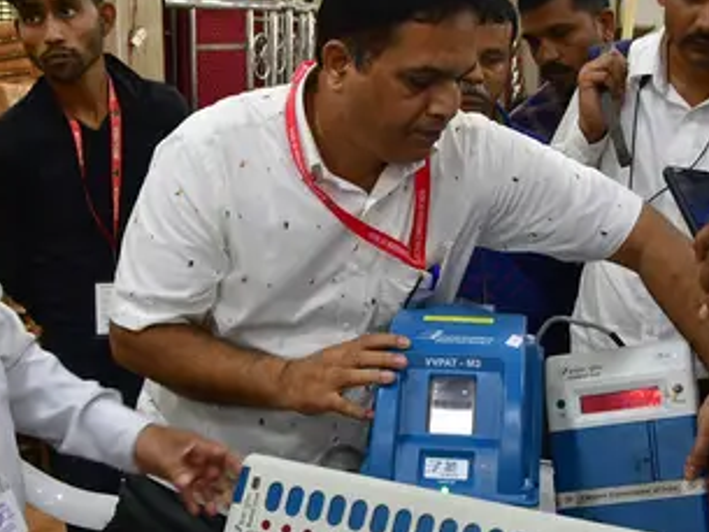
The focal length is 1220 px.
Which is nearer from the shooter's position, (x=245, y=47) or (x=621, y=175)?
(x=621, y=175)

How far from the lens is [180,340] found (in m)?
1.58

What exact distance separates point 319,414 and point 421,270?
0.27 m

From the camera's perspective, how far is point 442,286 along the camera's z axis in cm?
173

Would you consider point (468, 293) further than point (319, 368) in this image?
Yes

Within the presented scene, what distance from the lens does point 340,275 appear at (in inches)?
63.9

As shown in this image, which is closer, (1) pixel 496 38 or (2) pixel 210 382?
(2) pixel 210 382

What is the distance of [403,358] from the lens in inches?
53.4

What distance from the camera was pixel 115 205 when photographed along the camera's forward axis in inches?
102

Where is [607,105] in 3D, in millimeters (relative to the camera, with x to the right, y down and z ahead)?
(451, -285, 2176)

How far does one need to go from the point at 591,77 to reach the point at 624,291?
1.26ft

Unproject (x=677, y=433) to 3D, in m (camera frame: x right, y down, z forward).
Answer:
(0.37, 0.19, 1.36)

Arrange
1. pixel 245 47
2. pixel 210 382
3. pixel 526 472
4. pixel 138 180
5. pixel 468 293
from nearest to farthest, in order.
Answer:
pixel 526 472 → pixel 210 382 → pixel 468 293 → pixel 138 180 → pixel 245 47

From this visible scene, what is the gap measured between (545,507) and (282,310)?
431mm

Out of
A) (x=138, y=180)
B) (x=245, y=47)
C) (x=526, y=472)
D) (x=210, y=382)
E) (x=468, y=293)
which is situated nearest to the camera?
(x=526, y=472)

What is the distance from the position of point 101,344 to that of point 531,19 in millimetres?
1207

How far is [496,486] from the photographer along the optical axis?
127 centimetres

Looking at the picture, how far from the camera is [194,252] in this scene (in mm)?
1575

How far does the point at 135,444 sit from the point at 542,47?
161 cm

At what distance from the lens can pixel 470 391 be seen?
134 centimetres

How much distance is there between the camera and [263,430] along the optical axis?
1600mm

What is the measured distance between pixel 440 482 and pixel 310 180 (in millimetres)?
491

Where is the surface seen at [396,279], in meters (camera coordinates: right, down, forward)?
(0.06, 0.02, 1.63)
